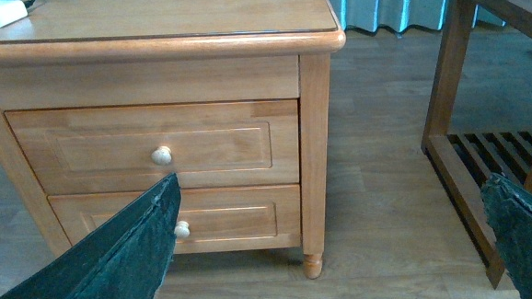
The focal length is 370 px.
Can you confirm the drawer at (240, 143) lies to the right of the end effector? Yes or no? no
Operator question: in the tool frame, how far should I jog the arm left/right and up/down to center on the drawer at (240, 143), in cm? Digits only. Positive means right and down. [-8.4, 23.2]
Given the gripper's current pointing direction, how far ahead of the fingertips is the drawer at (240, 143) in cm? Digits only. 32.7
